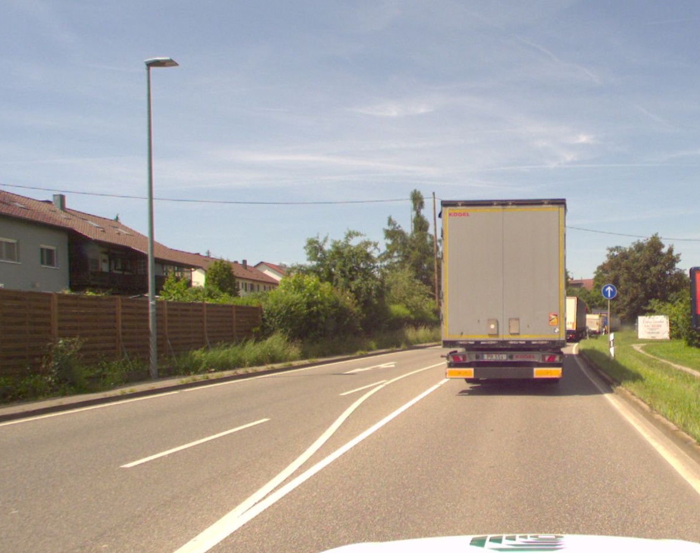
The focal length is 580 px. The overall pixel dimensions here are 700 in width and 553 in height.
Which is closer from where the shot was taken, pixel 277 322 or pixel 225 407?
pixel 225 407

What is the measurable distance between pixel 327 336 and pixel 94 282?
2146cm

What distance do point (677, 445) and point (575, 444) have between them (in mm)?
1198

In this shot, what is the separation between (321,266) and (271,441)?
24.2 metres

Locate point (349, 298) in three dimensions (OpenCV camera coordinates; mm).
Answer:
(250, 1063, 28468)

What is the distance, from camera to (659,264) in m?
43.0

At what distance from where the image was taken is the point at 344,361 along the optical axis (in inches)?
914

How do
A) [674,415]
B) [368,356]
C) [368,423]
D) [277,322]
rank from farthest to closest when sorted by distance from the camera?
[368,356] > [277,322] > [368,423] > [674,415]

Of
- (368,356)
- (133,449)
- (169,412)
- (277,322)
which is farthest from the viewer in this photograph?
(368,356)

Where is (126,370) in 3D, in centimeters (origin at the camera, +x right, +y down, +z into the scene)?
(-507, 230, 1579)

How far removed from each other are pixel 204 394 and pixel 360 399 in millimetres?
3755

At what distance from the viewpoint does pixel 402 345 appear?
34130mm

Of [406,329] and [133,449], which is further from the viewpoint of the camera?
[406,329]

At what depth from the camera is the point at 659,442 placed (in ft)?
20.3

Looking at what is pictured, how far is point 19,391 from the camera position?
1281 centimetres

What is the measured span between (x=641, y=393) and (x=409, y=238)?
47082mm

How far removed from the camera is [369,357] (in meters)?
25.7

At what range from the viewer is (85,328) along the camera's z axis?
15081 millimetres

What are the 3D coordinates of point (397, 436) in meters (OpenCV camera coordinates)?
(0.67, 2.10, 7.69)

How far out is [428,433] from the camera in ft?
25.8

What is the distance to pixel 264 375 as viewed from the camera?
17733 millimetres

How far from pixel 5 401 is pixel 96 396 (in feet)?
4.49

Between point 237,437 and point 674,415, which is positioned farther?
point 237,437
